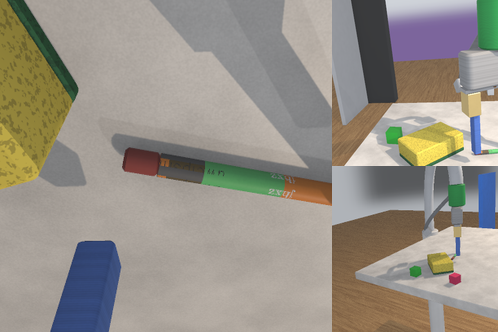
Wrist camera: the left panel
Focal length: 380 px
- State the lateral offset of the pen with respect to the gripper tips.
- right by 0.008 metres
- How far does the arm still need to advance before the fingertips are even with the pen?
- 0.017 metres
